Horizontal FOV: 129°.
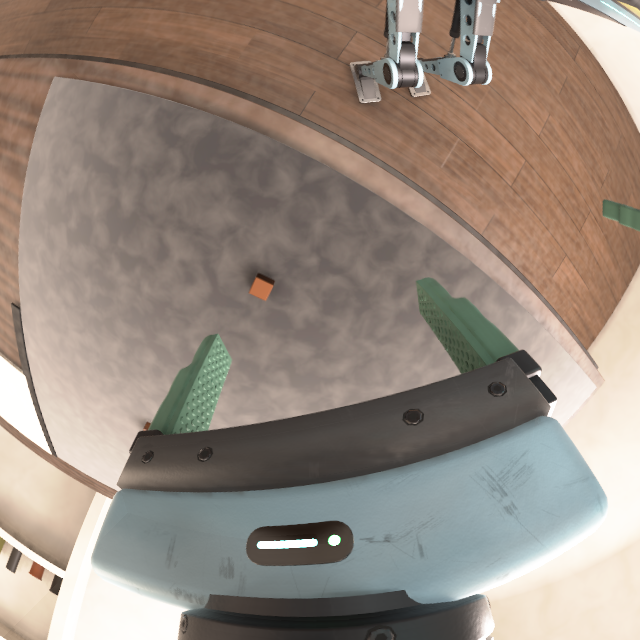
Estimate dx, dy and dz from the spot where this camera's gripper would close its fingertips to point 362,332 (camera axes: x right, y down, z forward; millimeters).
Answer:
(74, 20, 333)

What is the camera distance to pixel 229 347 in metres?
0.492

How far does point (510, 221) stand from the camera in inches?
45.60

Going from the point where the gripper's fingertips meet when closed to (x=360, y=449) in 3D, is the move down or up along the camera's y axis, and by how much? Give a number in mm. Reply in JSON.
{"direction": "down", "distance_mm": 25}

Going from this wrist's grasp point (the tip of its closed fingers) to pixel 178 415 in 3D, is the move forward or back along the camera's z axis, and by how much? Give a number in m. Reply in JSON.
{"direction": "back", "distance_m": 0.055}

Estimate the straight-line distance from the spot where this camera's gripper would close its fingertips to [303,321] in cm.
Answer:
32.0

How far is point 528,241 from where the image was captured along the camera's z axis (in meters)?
1.206

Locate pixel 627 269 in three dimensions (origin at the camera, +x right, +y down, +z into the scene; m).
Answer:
(2.428, -0.399, 1.268)

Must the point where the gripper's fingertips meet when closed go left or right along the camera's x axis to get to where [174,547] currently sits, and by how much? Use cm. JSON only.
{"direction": "left", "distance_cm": 2.8}

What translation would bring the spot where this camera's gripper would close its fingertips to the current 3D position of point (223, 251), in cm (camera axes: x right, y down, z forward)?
(-14.6, -10.6, 25.6)

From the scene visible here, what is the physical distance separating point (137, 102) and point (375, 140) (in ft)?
3.184

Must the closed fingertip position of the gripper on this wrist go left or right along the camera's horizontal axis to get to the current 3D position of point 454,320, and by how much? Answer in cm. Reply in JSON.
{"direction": "right", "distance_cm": 5.4}

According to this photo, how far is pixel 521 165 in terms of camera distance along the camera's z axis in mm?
1014

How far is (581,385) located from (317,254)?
911 millimetres

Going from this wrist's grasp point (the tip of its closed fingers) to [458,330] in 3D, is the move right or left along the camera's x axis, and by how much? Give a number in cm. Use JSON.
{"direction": "right", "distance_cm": 5.3}

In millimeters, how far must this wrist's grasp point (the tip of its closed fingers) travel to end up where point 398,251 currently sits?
311

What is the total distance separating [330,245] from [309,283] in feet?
0.224

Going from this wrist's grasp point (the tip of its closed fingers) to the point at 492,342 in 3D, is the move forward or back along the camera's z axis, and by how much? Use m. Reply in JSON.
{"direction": "back", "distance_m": 0.069}

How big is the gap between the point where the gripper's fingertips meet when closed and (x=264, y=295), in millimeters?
285

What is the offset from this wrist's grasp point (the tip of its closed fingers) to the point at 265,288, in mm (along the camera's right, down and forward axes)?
(-80, -48, 265)
